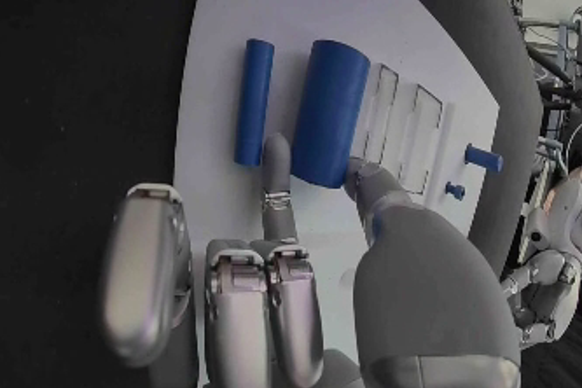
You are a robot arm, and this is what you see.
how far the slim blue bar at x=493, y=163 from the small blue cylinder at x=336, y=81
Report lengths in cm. 21 cm
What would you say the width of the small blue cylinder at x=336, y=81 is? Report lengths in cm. 3 cm
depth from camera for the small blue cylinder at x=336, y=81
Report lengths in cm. 11 cm
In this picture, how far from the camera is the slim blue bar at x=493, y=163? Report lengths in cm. 22 cm
